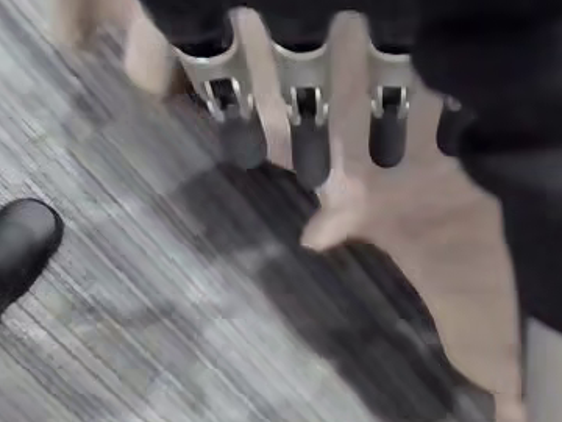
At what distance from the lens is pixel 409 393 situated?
0.670 meters

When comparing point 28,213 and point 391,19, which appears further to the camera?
point 28,213

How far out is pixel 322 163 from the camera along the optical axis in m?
0.172

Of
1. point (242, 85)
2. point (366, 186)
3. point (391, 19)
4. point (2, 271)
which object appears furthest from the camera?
point (2, 271)

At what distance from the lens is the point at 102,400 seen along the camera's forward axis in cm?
57.9

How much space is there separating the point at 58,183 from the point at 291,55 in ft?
1.722

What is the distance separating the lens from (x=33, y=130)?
595 mm

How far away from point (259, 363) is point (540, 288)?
59.8cm

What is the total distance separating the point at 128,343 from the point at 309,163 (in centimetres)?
49.3

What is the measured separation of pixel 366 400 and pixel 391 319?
0.120 m

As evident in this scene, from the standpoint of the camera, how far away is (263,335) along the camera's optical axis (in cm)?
62.7

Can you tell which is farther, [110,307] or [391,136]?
[110,307]

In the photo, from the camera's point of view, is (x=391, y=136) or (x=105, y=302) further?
(x=105, y=302)

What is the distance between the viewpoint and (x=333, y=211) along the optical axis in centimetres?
37.5

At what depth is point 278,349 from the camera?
0.630 m

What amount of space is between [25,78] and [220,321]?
0.356 m

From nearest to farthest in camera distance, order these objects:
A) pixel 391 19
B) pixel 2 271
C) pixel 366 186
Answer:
pixel 391 19, pixel 366 186, pixel 2 271

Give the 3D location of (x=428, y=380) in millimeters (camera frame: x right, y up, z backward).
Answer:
(223, -258, -681)

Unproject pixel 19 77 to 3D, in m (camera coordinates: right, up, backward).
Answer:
(-0.288, 0.148, -0.597)

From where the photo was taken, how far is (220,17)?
9.3 cm

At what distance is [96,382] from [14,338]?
3.81 inches

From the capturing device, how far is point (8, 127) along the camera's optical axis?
58.9cm

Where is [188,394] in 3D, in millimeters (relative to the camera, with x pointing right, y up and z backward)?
(-112, -226, -599)
